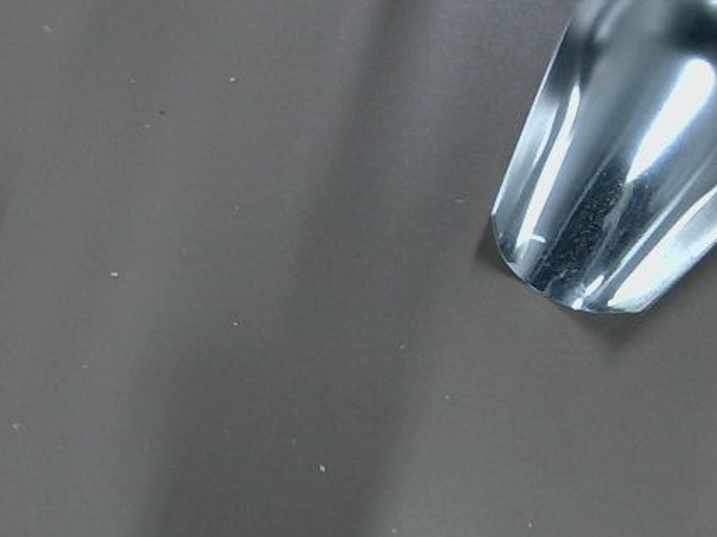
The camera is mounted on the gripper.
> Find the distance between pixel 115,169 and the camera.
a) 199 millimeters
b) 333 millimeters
b
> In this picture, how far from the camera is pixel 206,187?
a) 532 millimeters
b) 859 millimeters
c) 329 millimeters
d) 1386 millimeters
c
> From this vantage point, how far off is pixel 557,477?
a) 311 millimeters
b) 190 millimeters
a
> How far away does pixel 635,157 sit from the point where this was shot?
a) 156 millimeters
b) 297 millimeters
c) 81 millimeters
b
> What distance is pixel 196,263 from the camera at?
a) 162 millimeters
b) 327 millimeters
b
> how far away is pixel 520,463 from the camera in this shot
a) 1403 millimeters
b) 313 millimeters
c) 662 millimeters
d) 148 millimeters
b
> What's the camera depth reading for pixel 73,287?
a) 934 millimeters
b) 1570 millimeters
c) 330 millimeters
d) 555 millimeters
c
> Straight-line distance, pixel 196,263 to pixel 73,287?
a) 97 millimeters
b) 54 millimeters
b
